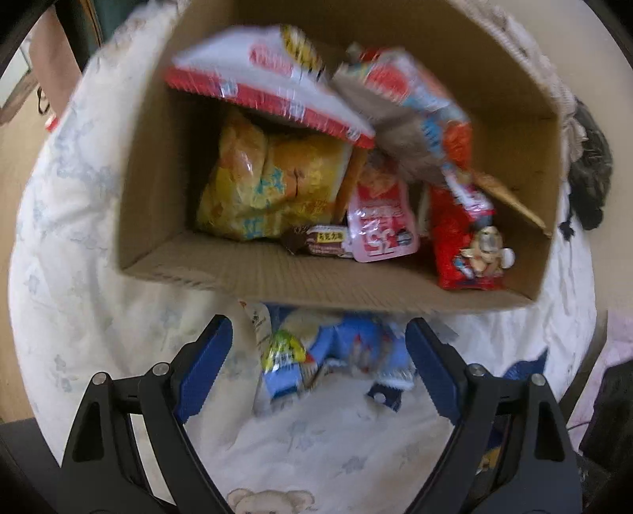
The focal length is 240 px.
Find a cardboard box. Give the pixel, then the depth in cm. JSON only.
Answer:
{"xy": [317, 281], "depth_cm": 11.0}

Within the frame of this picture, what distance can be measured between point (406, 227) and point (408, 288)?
65 mm

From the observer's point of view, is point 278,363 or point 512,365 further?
point 512,365

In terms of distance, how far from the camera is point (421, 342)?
0.294ft

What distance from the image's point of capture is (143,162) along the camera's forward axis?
0.224 feet

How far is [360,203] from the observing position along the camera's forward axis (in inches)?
6.39

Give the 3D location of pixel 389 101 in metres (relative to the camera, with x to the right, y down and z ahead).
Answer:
(0.036, -0.077, 0.102)

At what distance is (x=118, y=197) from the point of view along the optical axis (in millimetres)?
60

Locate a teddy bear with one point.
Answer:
[269,500]

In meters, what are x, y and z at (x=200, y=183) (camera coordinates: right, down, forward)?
(-0.069, -0.041, 0.128)

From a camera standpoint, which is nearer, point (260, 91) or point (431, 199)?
point (260, 91)

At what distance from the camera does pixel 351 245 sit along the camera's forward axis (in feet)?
0.52

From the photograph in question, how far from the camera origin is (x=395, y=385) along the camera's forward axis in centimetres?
11.5

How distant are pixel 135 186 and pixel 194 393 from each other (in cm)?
7.6

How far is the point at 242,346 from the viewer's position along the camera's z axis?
148 millimetres

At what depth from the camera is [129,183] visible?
0.06 m

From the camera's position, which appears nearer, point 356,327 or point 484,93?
point 356,327

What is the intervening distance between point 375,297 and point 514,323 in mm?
267

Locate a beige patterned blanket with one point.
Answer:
(554, 79)

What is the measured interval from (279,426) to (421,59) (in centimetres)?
30.5
